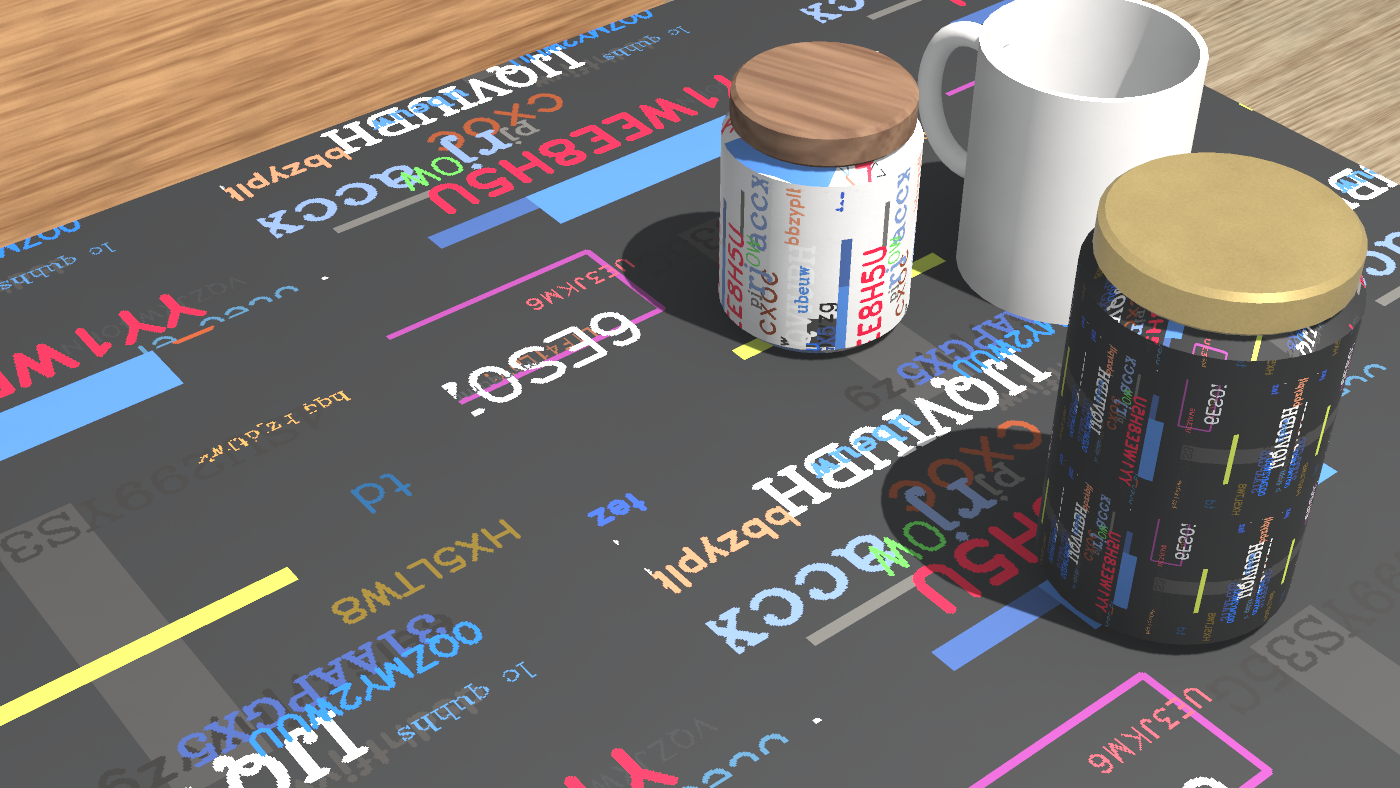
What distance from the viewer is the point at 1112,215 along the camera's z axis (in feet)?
1.932

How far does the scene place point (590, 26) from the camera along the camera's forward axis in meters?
1.253

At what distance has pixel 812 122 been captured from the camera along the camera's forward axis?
0.709m

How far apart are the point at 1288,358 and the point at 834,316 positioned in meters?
0.217

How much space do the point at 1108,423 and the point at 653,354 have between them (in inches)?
8.61

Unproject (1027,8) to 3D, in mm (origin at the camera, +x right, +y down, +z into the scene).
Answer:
(129, -152, 782)

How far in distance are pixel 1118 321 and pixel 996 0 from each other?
1.475 feet

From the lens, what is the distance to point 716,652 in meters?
0.644

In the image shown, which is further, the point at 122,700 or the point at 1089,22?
the point at 1089,22

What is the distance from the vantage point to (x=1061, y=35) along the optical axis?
79.5 cm

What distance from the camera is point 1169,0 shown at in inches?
117.21

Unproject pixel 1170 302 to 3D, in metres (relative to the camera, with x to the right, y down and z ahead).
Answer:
(0.134, -0.026, 0.568)

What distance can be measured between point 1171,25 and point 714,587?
0.962ft

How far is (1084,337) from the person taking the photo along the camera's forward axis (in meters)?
0.601

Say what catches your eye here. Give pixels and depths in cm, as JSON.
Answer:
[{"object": "mug", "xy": [1055, 136], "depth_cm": 73.3}]

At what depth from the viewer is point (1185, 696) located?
630 millimetres

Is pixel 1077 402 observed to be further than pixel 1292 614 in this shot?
No

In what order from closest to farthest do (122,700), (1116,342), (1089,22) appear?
(1116,342) → (122,700) → (1089,22)
